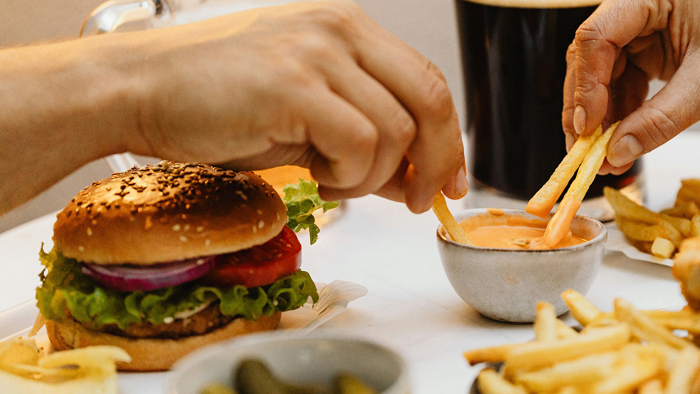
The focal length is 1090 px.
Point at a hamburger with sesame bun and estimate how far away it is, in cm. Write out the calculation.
Position in the image: (169, 263)
Edge pixels: (36, 291), (297, 241)
Span in the image = sqrt((297 - 36)^2 + (291 - 241)^2) = 266 px
True span: about 12.3 cm
Depth = focal length * true span / span in the image = 1090 * 12.3 / 266 = 50.4 cm
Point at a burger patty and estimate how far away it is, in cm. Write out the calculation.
Position in the image: (175, 326)
Edge pixels: (99, 330), (234, 317)
Span in the image = sqrt((234 - 99)^2 + (330 - 317)^2) = 136 px
True span: about 6.3 cm
Depth = focal length * true span / span in the image = 1090 * 6.3 / 136 = 50.5 cm
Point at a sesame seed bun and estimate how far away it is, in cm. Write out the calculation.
Position in the image: (168, 215)
Edge pixels: (55, 227), (282, 204)
Span in the image = sqrt((282 - 55)^2 + (227 - 204)^2) = 228 px
True span: about 10.6 cm
Depth = focal length * true span / span in the image = 1090 * 10.6 / 228 = 50.7 cm
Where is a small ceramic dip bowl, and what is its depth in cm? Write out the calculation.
Position in the image: (520, 270)
Edge pixels: (447, 276), (600, 262)
Span in the image = sqrt((600 - 447)^2 + (276 - 262)^2) = 154 px
True span: about 7.4 cm
Depth = focal length * true span / span in the image = 1090 * 7.4 / 154 = 52.4 cm
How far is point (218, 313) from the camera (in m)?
0.514
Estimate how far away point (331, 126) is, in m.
0.451
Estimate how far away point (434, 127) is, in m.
0.490
